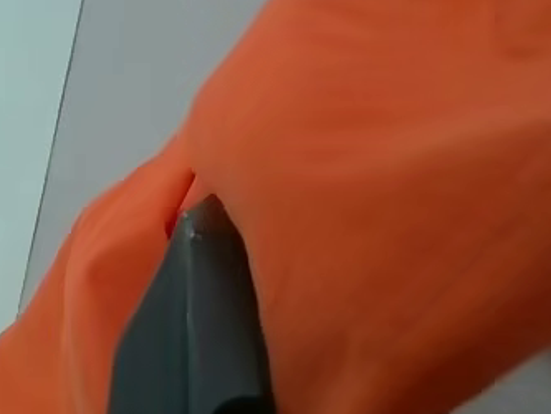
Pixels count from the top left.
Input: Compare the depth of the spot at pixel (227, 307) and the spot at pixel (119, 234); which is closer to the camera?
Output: The spot at pixel (227, 307).
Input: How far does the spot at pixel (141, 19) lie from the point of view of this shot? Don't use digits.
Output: Nine inches.
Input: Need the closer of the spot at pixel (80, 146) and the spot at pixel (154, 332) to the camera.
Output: The spot at pixel (154, 332).
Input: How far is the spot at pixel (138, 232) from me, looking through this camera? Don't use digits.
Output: Four inches.
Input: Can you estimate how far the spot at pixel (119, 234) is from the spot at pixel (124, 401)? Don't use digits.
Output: Two inches.
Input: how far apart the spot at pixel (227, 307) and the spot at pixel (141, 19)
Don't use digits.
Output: Eight inches.
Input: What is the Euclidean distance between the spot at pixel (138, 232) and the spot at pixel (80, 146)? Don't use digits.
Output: Five inches.
